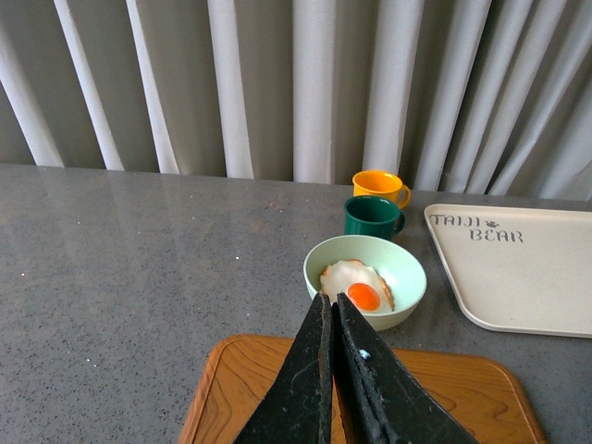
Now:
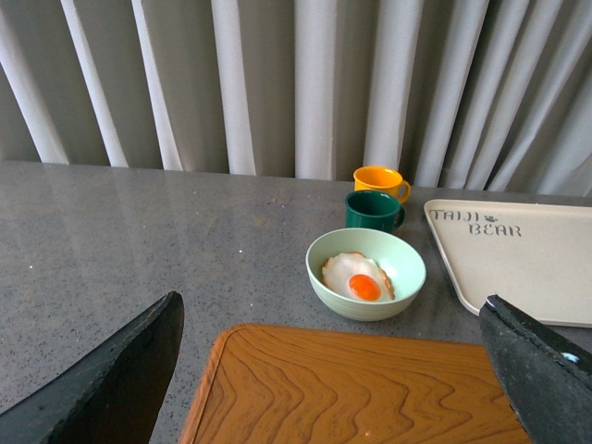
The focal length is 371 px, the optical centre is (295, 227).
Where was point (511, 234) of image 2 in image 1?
[513, 240]
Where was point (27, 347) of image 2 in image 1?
[16, 359]
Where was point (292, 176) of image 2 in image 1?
[290, 179]
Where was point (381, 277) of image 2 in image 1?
[381, 285]
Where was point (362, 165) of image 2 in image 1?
[361, 169]
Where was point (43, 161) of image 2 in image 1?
[38, 164]
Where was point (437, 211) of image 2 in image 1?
[438, 216]
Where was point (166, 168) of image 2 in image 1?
[162, 172]
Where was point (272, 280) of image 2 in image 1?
[269, 288]
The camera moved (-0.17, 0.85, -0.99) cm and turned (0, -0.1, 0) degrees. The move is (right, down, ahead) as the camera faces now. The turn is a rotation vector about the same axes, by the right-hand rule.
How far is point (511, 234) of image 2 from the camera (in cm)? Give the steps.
Same point in image 1: (513, 240)
Lens distortion: small
Corrected for the turn = (513, 240) rotated by (0, 0.1, 0) degrees = (514, 240)
Disparity in y = 240 - 234 = 6 px, too small to triangulate
Depth by eye ~ 55.0 cm
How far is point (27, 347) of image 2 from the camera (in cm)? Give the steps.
Same point in image 1: (16, 359)
Lens distortion: small
Corrected for the turn = (16, 359) rotated by (0, 0.1, 0) degrees = (17, 359)
Disparity in y = 359 - 347 = 12 px
Pixels from centre = 359 - 227 = 132 px
Depth = (focal length * move down - pixels from centre * move ahead) / disparity = (371 * 0.85 - 132 * (-0.99)) / 12 = (315.35 - (-130.68)) / 12 = 446.03 / 12 = 37.2 cm
